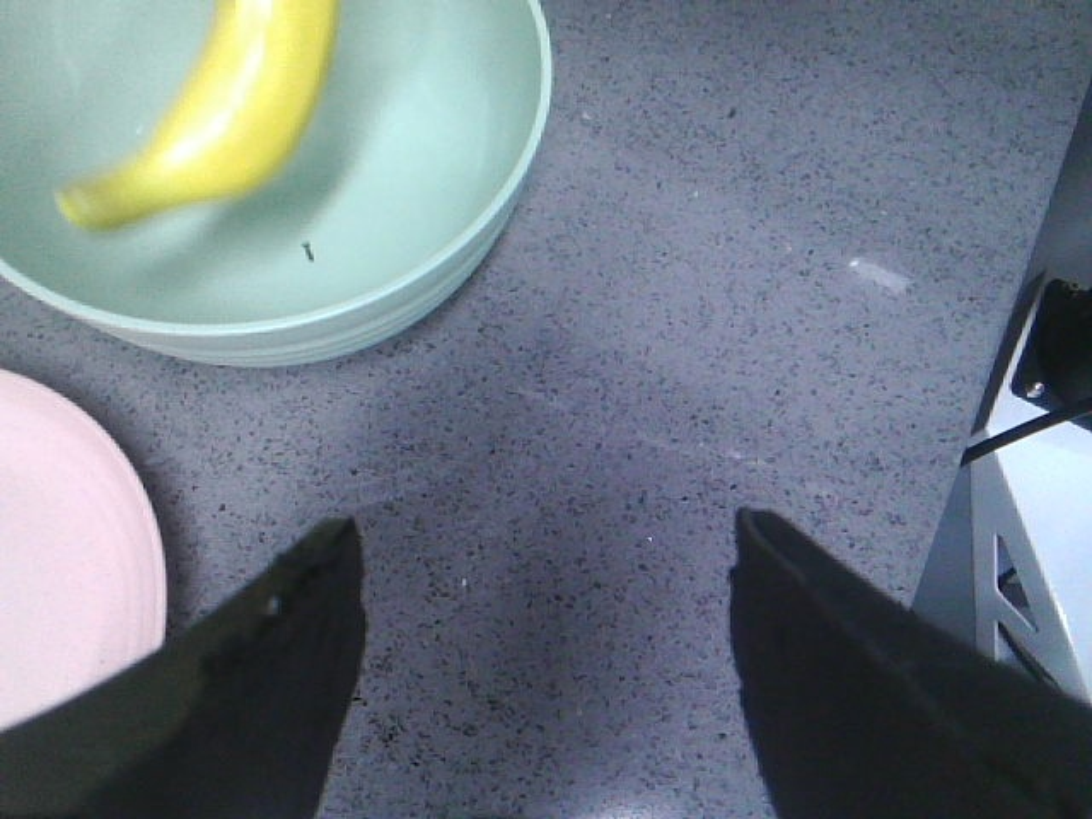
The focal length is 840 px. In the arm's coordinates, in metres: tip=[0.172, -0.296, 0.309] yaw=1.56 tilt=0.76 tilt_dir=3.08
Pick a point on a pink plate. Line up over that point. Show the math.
Pink plate: pixel (81, 550)
Spot straight below the gripper: (498, 687)
Gap right in the image ≈ -0.142 m
Gap up in the image ≈ 0.040 m
Image right, in the arm's axes = (cos(yaw), sin(yaw)) = (cos(1.56), sin(1.56)) = (0.011, 1.000)
Image up, in the arm's axes = (-sin(yaw), cos(yaw)) = (-1.000, 0.011)
Move = gap right * image right + gap up * image up = -0.142 * (0.011, 1.000) + 0.040 * (-1.000, 0.011) = (-0.042, -0.142) m
Goal = tip + move = (0.172, -0.296) + (-0.042, -0.142) = (0.130, -0.438) m
Distance to move = sqrt((-0.042)^2 + (-0.142)^2) = 0.148 m
Lined up to begin with (within 0.02 m)? 0.148 >= 0.02, so no
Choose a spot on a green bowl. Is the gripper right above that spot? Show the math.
Green bowl: pixel (393, 200)
Spot straight below the gripper: (498, 687)
Gap right in the image ≈ -0.051 m
Gap up in the image ≈ 0.184 m
Image right, in the arm's axes = (cos(yaw), sin(yaw)) = (cos(1.56), sin(1.56)) = (0.011, 1.000)
Image up, in the arm's axes = (-sin(yaw), cos(yaw)) = (-1.000, 0.011)
Move = gap right * image right + gap up * image up = -0.051 * (0.011, 1.000) + 0.184 * (-1.000, 0.011) = (-0.185, -0.049) m
Goal = tip + move = (0.172, -0.296) + (-0.185, -0.049) = (-0.013, -0.345) m
Distance to move = sqrt((-0.185)^2 + (-0.049)^2) = 0.191 m
Lined up (within 0.02 m)? 0.191 >= 0.02, so no
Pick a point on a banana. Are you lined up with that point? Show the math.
Banana: pixel (236, 120)
Spot straight below the gripper: (498, 687)
Gap right in the image ≈ -0.084 m
Gap up in the image ≈ 0.144 m
Image right, in the arm's axes = (cos(yaw), sin(yaw)) = (cos(1.56), sin(1.56)) = (0.011, 1.000)
Image up, in the arm's axes = (-sin(yaw), cos(yaw)) = (-1.000, 0.011)
Move = gap right * image right + gap up * image up = -0.084 * (0.011, 1.000) + 0.144 * (-1.000, 0.011) = (-0.145, -0.082) m
Goal = tip + move = (0.172, -0.296) + (-0.145, -0.082) = (0.027, -0.378) m
Distance to move = sqrt((-0.145)^2 + (-0.082)^2) = 0.167 m
Lined up (within 0.02 m)? 0.167 >= 0.02, so no
